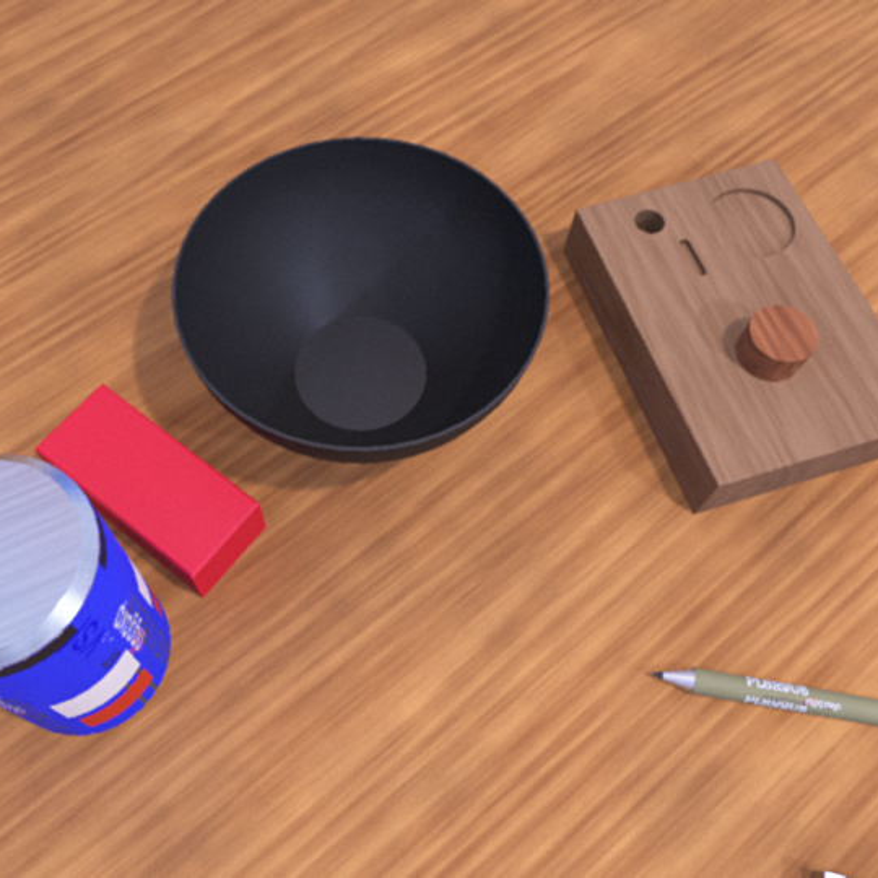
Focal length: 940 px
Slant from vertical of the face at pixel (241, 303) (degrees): 36
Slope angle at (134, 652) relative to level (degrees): 90
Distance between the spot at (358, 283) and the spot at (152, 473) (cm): 13.3
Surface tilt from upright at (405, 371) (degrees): 90
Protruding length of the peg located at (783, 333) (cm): 1.6
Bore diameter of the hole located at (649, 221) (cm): 1.4
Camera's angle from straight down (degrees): 26
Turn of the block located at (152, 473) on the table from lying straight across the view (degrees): 36
